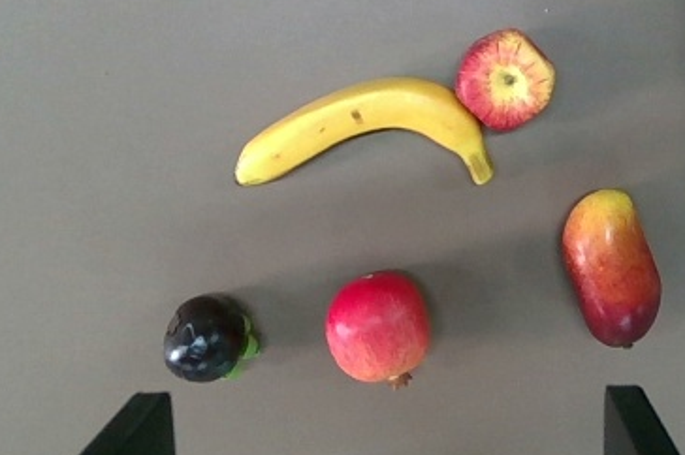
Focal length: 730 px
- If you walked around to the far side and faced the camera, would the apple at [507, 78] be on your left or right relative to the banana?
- left
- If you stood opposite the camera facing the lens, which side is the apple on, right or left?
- left
